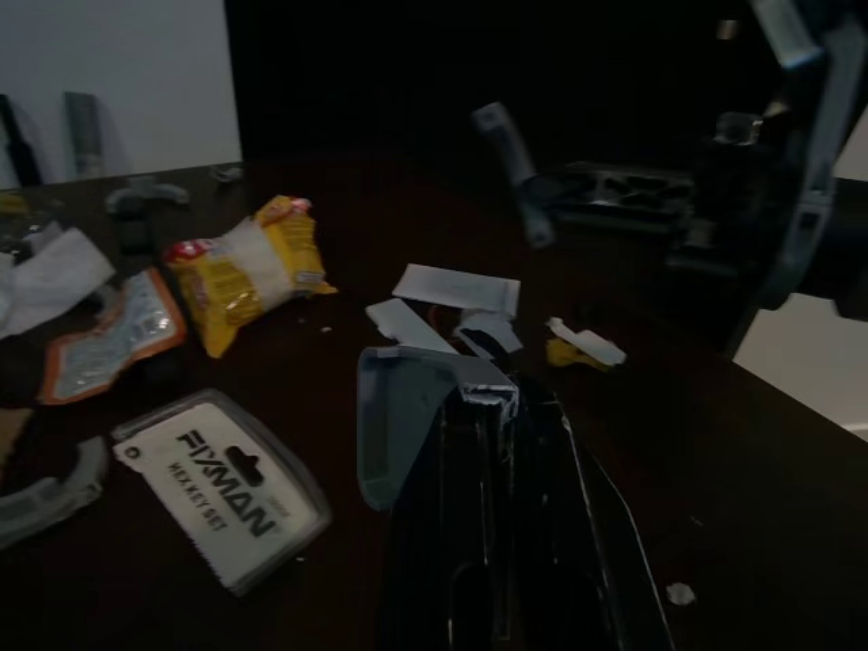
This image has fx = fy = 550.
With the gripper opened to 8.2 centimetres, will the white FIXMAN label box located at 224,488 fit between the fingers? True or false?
true

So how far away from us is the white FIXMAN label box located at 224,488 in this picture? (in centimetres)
25 centimetres

